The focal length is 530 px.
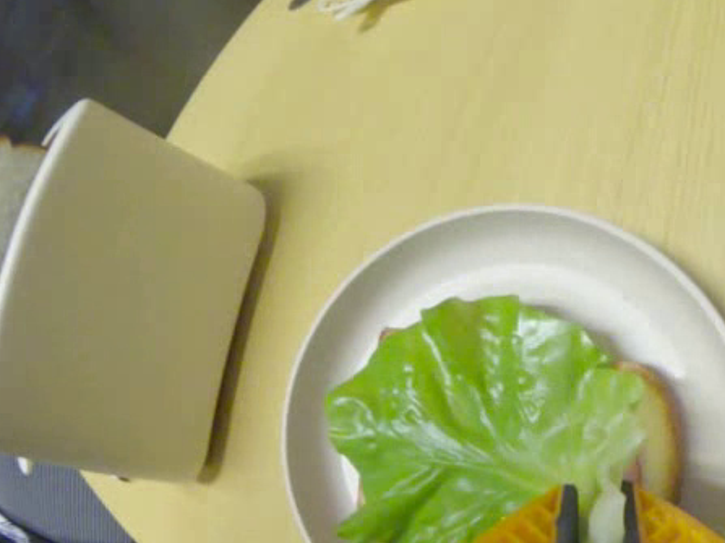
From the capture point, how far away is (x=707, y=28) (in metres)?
0.21

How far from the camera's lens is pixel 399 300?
246 mm

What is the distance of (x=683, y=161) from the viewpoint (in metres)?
0.20

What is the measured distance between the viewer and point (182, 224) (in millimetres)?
319

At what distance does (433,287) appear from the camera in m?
0.24

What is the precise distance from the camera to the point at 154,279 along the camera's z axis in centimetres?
30.7

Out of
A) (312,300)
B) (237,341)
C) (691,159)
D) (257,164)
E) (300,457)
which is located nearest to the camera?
(691,159)

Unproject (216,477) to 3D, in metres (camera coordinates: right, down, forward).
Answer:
(-0.111, 0.147, 0.325)

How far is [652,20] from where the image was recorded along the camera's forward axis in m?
0.24

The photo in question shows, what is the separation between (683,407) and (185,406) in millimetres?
283

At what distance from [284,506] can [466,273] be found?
18.3 centimetres

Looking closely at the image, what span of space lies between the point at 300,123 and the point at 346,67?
0.06 meters

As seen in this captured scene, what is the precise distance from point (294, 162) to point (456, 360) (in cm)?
25.0

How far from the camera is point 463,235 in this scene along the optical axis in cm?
22.4

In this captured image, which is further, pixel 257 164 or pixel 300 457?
pixel 257 164

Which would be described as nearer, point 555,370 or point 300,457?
point 555,370

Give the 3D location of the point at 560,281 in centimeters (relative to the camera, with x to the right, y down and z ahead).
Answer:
(7.9, 0.4, 20.2)
